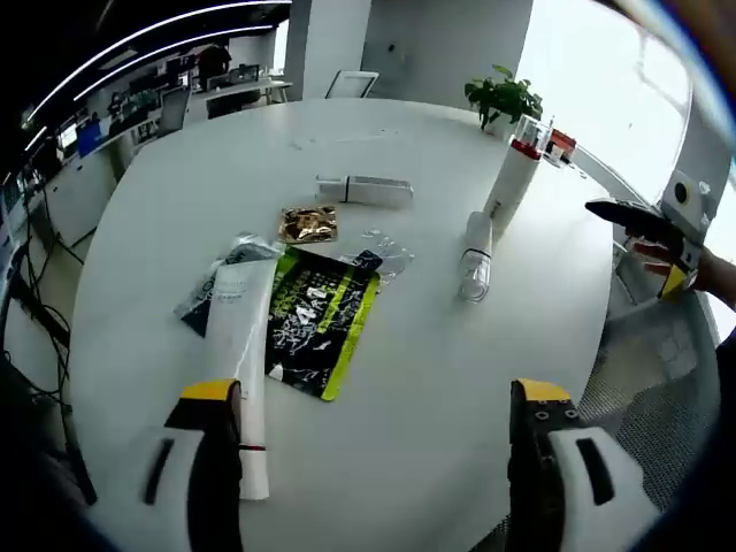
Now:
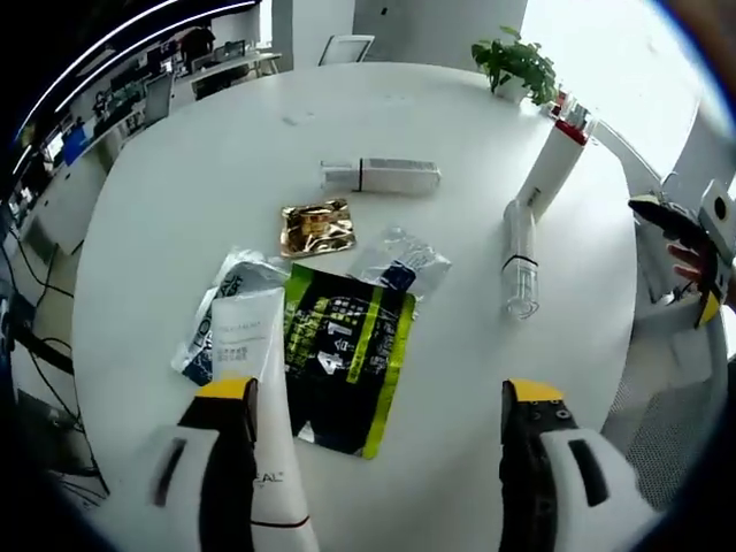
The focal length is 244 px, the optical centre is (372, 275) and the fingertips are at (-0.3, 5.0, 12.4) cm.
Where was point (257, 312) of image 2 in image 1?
[252, 274]
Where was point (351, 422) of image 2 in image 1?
[315, 368]
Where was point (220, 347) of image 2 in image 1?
[219, 295]
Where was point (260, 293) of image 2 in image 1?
[257, 262]
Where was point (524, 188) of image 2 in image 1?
[488, 202]
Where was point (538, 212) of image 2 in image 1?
[499, 221]
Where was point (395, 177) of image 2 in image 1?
[374, 191]
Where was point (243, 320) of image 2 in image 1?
[240, 278]
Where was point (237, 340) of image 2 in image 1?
[234, 291]
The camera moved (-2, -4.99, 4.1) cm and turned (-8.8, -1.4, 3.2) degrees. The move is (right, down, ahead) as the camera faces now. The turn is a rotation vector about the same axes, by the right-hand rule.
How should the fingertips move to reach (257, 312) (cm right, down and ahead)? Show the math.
In image 1: (252, 274)
Lens distortion: small
Corrected for the turn = (252, 274) rotated by (8.8, 1.4, -3.2) degrees = (257, 243)
Shift in y = 243 - 312 = -69 px
Pixels from centre = 243 - 275 = -32 px
Depth = (focal length * move down - pixels from centre * move ahead) / shift = (244 * (-4.99) - (-32) * 4.1) / (-69) = (-1217.56 - (-131.2)) / (-69) = -1086.36 / (-69) = 15.7 cm
Right of the camera ≈ -8.1 cm
Down from the camera ≈ 2.6 cm
From the fingertips = (right, down, depth) - fingertips = (-8.1, 2.6, 15.7) - (-0.3, 5.0, 12.4) = (-7.8, -2.4, 3.3) cm
Is that point where the fingertips would close? no
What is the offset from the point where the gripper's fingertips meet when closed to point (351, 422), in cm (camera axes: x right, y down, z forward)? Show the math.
In image 1: (315, 368)
Lens distortion: too large to triangulate
Depth ≈ 13.1 cm
Right of the camera ≈ -1.3 cm
Down from the camera ≈ 9.1 cm
From the fingertips = (right, down, depth) - fingertips = (-1.3, 9.1, 13.1) - (-0.3, 5.0, 12.4) = (-1.0, 4.1, 0.7) cm
Is that point where the fingertips would close? no
